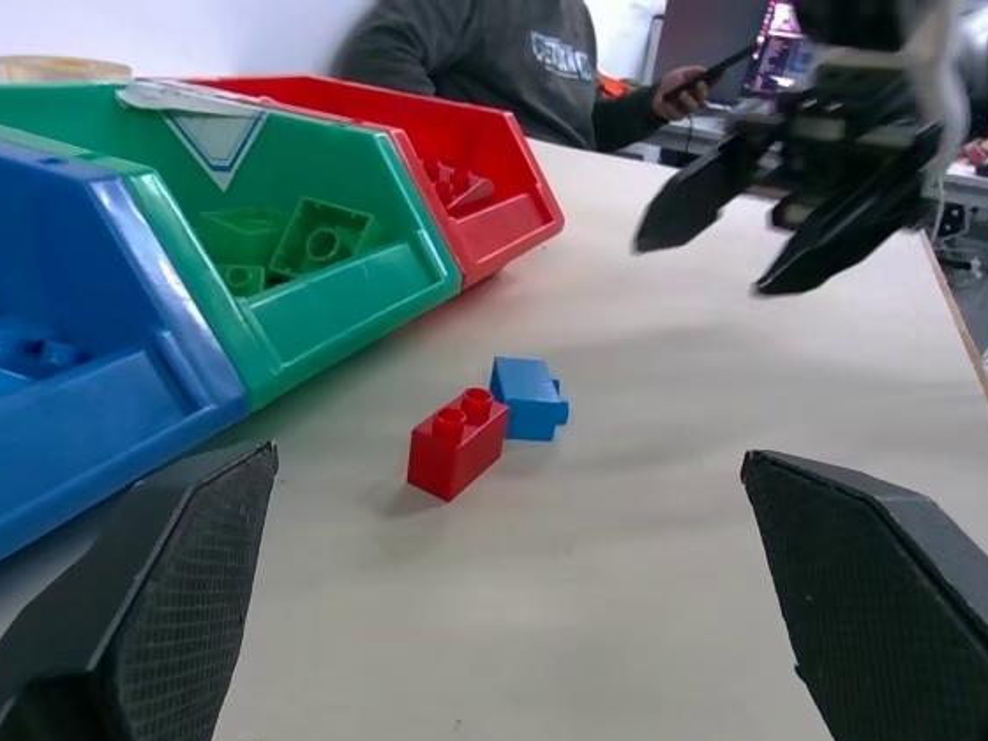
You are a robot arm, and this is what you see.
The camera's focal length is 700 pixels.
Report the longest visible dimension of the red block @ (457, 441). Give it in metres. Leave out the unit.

0.040

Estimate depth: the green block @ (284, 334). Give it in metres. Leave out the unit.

0.215

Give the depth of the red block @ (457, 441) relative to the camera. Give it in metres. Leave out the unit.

0.210

